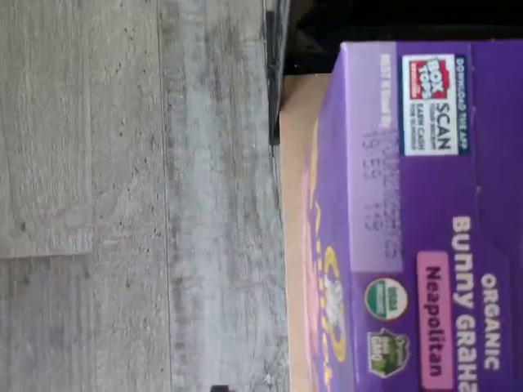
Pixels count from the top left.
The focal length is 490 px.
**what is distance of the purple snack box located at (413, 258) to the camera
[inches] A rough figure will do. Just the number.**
5

